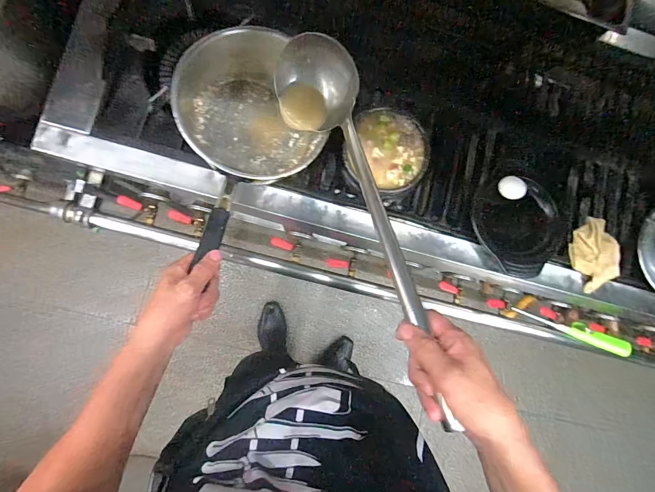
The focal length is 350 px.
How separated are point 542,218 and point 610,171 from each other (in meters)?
0.20

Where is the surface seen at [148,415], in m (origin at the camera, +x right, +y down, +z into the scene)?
(-0.630, 0.597, 1.236)

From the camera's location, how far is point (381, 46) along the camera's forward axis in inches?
28.48

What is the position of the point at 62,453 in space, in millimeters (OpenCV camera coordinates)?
(-269, 211, 356)

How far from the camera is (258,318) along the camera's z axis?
1.36 meters

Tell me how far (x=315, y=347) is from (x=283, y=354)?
0.13 meters

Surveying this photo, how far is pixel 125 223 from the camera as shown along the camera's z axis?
684mm

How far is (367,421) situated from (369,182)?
27.6 cm

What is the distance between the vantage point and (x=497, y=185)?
26.80 inches

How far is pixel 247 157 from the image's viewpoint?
0.63 metres

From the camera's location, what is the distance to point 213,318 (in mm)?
1336

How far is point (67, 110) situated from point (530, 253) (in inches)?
34.45

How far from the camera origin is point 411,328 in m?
0.36

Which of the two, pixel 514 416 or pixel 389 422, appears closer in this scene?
pixel 514 416

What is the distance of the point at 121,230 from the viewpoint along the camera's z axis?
679mm

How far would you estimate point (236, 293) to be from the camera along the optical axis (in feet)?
4.45

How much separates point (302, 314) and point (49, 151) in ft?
3.21

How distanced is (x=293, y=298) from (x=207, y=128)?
2.887ft

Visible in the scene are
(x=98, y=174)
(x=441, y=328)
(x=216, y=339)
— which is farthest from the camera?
(x=216, y=339)

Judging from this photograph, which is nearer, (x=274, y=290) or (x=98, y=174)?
(x=98, y=174)

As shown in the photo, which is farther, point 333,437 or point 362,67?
point 362,67

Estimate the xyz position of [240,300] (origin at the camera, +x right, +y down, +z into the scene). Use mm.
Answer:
(-336, 212, 1357)

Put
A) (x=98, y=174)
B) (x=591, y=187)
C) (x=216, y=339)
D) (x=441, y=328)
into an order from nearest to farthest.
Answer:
(x=441, y=328), (x=98, y=174), (x=591, y=187), (x=216, y=339)
